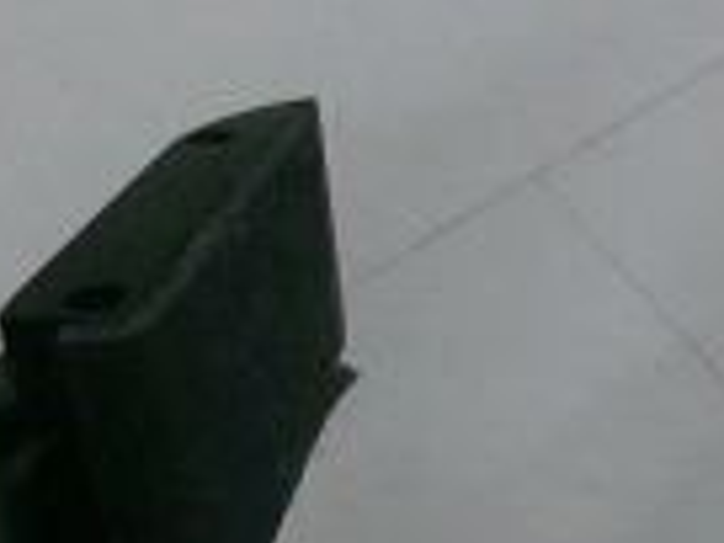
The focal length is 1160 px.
Q1. Estimate depth: the surface at <689, 61>.
A1. 197 millimetres

Q2. Depth to the surface at <492, 385>, please.
A2. 169 millimetres

Q3. Depth to the surface at <657, 423>, please.
A3. 162 millimetres

Q4. Compared with the surface at <354, 327>, is the surface at <29, 338> farther from the camera? (yes/no)
A4. no

Q5. Has the surface at <550, 87> got more than 100 millimetres of space between it and the camera? (yes/no)
A5. yes

